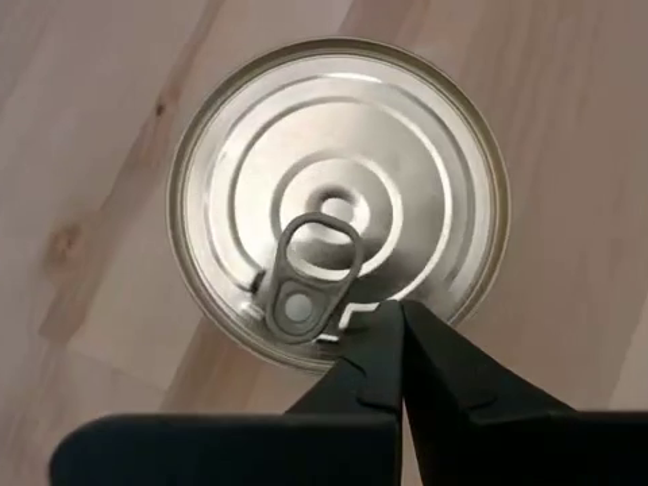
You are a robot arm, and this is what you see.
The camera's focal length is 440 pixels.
Prompt: Which would the camera see as farther away: the spot at pixel x=108, y=213 or the spot at pixel x=381, y=186?
Response: The spot at pixel x=108, y=213

Prompt: Find the real distance, not the image one, between the loose tin @ x=339, y=200 and the spot at pixel x=596, y=343. Roughly is fine. Don't use digits.
Response: Eleven centimetres

Prompt: The loose tin @ x=339, y=200 or the spot at pixel x=33, y=177, which one's closer?
Response: The loose tin @ x=339, y=200

